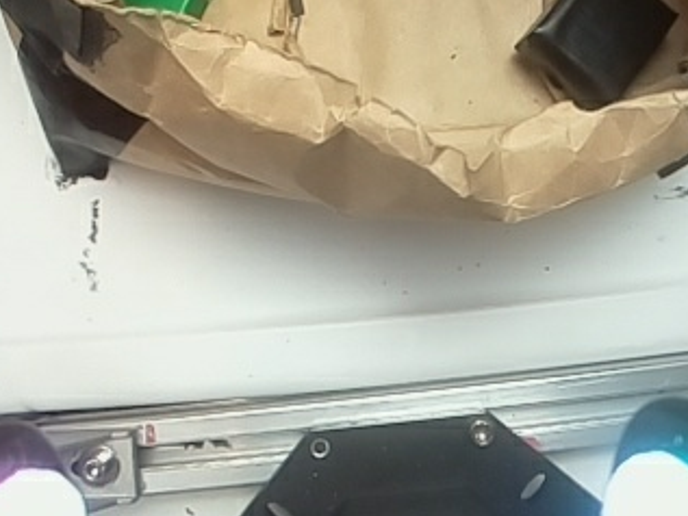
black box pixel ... <597, 24>
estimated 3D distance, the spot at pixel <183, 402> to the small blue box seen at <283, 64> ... small blue box not visible
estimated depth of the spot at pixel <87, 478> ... 0.282 metres
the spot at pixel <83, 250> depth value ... 0.284 metres
